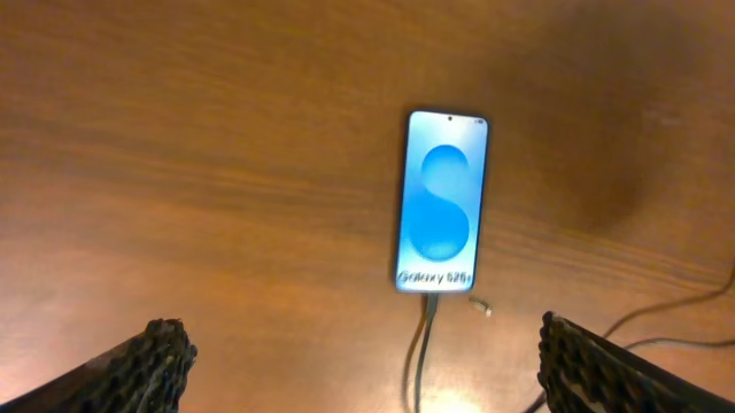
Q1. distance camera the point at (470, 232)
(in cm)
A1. 33.1

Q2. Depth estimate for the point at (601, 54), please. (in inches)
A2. 13.8

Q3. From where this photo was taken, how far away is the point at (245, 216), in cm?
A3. 29.8

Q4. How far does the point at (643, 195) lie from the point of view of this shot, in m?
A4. 0.377

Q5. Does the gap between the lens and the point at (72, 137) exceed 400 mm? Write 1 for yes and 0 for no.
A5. 0

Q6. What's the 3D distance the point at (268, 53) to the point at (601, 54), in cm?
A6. 30.6

